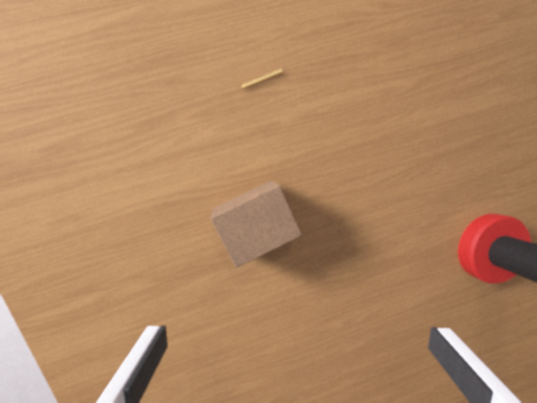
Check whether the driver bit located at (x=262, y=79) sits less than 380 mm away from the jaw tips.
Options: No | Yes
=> Yes
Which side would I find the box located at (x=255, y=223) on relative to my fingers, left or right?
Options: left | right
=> left
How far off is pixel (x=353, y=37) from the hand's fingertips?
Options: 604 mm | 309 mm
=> 309 mm
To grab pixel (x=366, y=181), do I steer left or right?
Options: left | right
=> right
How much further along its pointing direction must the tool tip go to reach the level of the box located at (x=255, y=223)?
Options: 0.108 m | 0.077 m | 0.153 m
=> 0.153 m
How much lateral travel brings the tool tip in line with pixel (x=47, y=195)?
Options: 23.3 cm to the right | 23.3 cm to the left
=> 23.3 cm to the left
